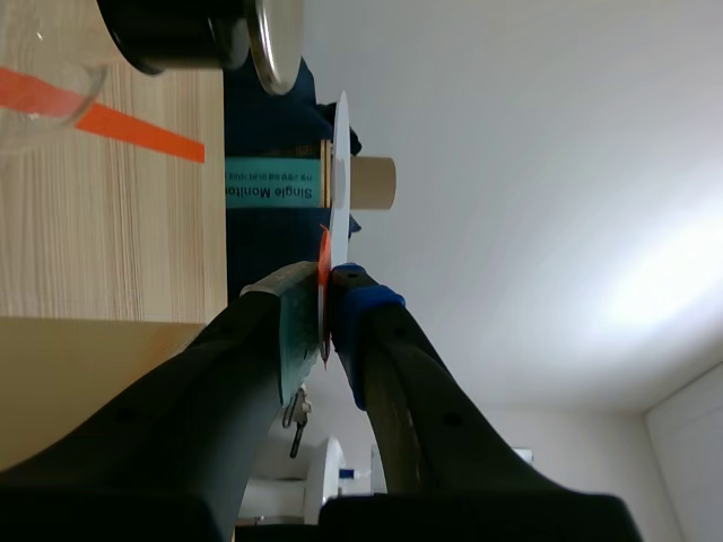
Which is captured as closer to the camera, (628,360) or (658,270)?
(658,270)

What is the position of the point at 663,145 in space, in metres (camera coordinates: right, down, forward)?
(0.686, -0.287, 1.014)

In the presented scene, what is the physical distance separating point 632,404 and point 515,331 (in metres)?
1.05

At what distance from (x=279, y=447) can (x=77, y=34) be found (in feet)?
8.34

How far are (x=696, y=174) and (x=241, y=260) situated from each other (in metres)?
1.11

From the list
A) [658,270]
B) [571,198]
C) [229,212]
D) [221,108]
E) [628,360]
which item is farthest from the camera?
[628,360]

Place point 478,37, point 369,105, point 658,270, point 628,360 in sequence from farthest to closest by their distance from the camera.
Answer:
point 628,360 → point 658,270 → point 369,105 → point 478,37

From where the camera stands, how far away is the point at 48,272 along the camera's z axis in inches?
9.30

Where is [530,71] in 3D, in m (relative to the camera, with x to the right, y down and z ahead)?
(0.331, -0.404, 0.898)

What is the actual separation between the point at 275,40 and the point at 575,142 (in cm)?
108.0

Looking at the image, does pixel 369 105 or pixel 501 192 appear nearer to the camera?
pixel 369 105

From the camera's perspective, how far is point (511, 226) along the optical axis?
126.6cm

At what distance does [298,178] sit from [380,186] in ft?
0.39

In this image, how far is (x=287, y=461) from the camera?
8.048 ft

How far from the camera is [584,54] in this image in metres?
0.86

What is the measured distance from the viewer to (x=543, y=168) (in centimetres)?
109.1

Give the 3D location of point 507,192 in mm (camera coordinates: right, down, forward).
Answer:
(366, -200, 1162)

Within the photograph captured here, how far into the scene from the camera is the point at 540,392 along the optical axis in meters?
2.23

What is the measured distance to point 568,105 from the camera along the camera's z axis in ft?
3.12

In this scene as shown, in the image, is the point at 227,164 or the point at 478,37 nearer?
the point at 227,164

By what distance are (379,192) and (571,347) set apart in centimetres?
150.3

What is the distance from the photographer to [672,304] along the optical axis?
1508 mm

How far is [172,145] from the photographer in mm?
379
